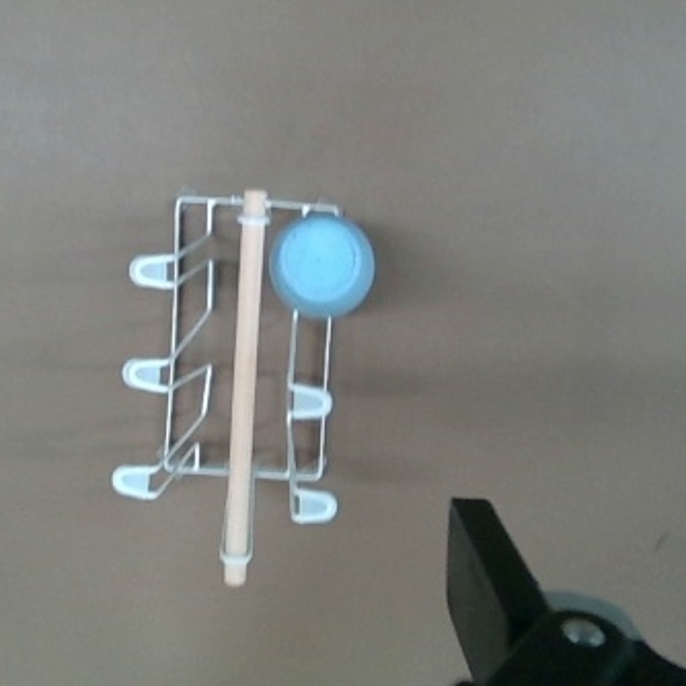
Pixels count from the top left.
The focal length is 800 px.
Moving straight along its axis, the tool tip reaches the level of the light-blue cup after 34 centimetres.
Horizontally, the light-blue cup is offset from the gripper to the right.
